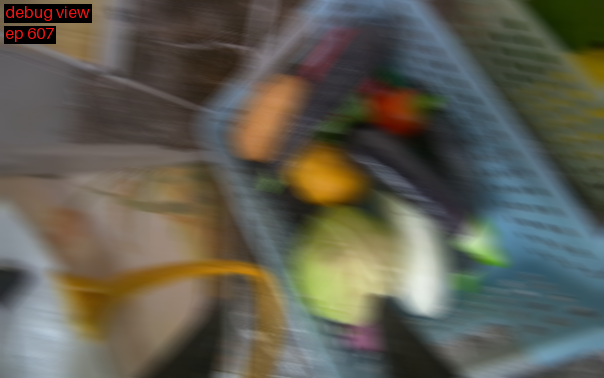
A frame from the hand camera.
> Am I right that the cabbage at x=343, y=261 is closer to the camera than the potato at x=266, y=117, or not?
Yes.
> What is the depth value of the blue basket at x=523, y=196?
160 mm.
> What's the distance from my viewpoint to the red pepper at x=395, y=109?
191 mm.
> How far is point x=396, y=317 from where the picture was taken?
76 mm.
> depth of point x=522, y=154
138 mm.
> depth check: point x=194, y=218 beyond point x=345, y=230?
Yes.
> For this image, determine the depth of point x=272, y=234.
222 mm.
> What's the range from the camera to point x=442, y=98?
190 mm.
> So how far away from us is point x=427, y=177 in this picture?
160 mm.
